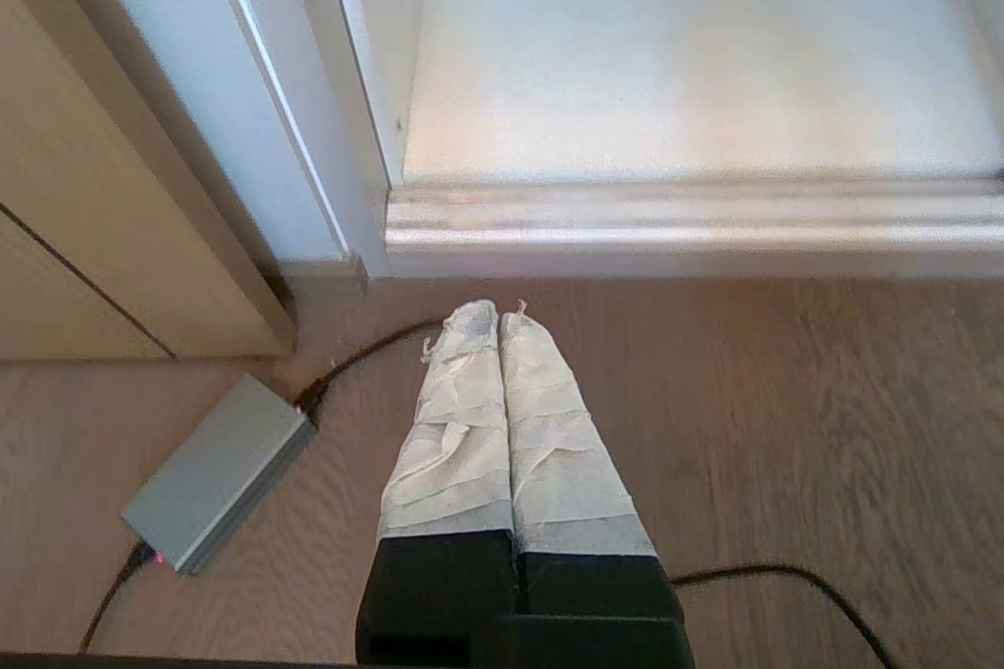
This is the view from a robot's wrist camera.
breadth of the grey box near x=184, y=513: 107mm.
length (the grey box near x=184, y=513): 205mm.
